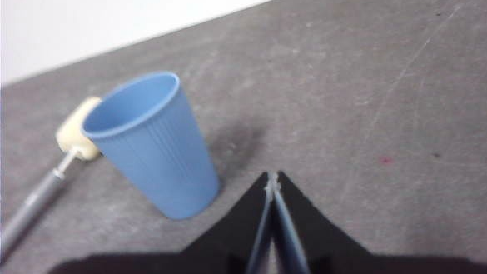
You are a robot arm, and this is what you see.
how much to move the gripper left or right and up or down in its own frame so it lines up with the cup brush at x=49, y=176 It's 24.9 cm left and 15.1 cm down.
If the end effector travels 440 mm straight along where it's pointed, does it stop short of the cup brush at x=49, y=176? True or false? False.
